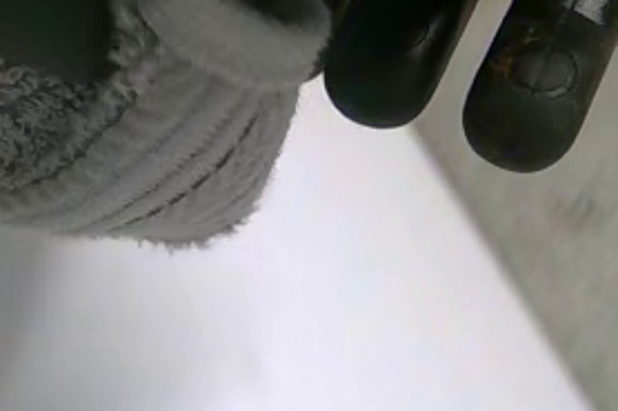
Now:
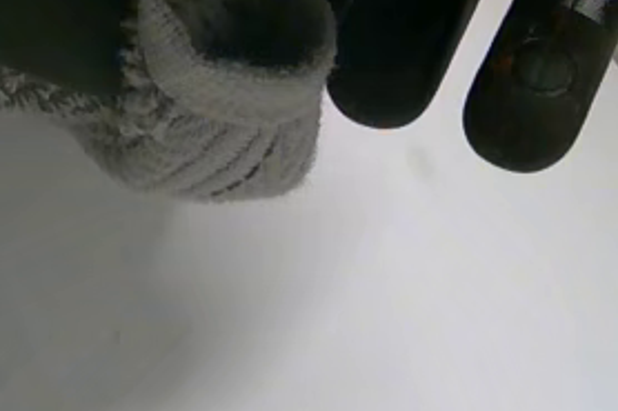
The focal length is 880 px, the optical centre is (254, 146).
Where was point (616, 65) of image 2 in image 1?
[471, 223]
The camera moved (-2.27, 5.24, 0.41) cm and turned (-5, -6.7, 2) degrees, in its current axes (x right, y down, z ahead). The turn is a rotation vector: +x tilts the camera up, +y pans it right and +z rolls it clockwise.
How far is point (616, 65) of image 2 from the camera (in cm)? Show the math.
Match in image 1: (471, 223)
Lens distortion: small
Corrected for the turn = (471, 223) rotated by (5, 6.7, -2) degrees = (584, 138)
Disparity in y = 138 − 65 = 73 px
Pixels from centre = 138 − 146 = -8 px
Depth = (focal length × move down − pixels from centre × move ahead) ÷ disparity = (880 × 5.24 − (-8) × 0.41) ÷ 73 = (4611.2 − (-3.28)) ÷ 73 = 4614.48 ÷ 73 = 63.2 cm
